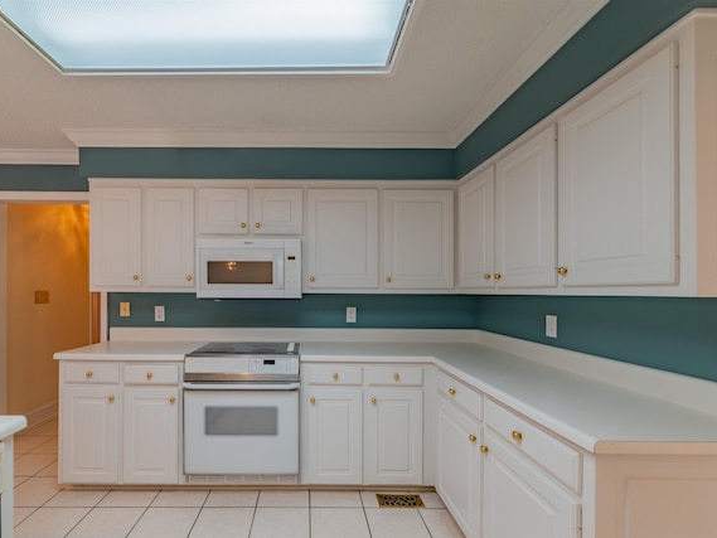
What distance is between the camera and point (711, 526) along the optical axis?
42.6 inches

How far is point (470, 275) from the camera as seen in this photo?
8.83ft

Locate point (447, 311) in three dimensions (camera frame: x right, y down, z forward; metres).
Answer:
(0.69, 0.33, 3.22)

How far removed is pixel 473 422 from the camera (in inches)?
75.6

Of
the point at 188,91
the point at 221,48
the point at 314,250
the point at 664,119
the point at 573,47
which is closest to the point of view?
the point at 664,119

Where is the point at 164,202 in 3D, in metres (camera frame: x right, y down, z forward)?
(-1.36, -0.47, 3.03)

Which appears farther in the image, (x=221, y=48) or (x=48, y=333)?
(x=48, y=333)

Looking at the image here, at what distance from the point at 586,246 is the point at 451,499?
154 cm

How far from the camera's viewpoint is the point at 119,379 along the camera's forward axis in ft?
8.84

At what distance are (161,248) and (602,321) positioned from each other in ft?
9.07

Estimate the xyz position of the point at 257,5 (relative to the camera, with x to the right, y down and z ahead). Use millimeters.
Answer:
(-414, -1088, 1755)

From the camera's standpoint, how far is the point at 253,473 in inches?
103

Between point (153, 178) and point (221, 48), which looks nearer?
point (221, 48)

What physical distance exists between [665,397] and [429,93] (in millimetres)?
1892

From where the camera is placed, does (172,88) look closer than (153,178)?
Yes

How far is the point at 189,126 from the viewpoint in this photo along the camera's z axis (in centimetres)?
297

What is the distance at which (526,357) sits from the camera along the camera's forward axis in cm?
238

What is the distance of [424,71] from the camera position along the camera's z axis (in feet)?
7.10

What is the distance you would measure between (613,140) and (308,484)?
2.50 m

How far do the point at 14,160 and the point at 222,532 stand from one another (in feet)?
11.1

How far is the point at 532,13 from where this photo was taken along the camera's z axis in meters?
1.68

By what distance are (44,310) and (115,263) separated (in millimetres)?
2004

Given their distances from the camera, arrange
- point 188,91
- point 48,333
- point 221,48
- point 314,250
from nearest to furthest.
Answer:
1. point 221,48
2. point 188,91
3. point 314,250
4. point 48,333
